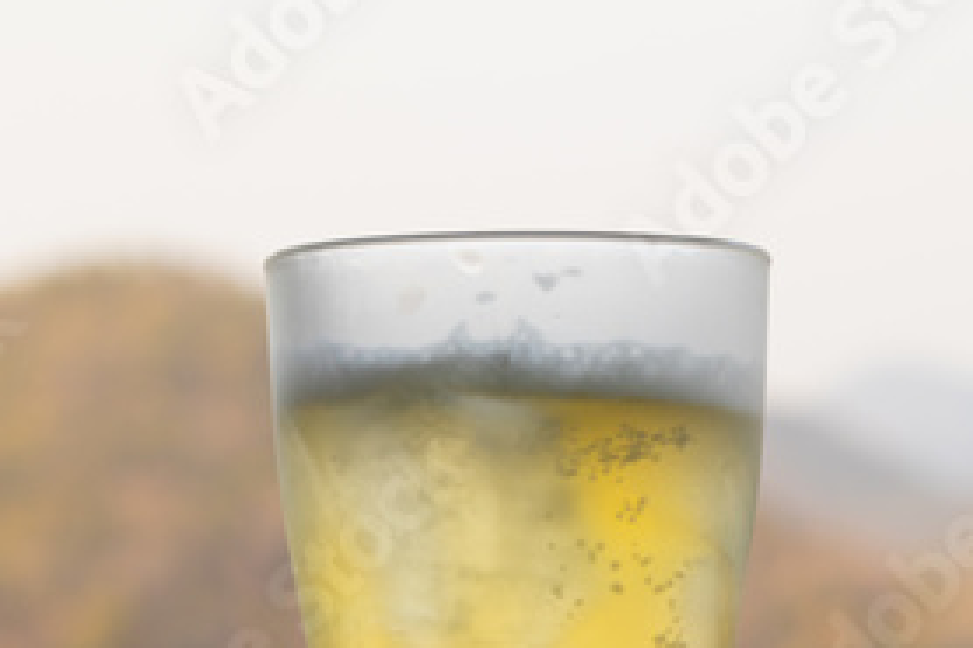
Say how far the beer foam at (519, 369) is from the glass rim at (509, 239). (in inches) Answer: 0.8 inches.
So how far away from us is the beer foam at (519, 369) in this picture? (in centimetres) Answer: 69.9 centimetres.
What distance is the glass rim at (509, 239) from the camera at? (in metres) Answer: 0.697 metres.
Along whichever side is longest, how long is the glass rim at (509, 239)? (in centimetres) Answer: 7.8 centimetres.
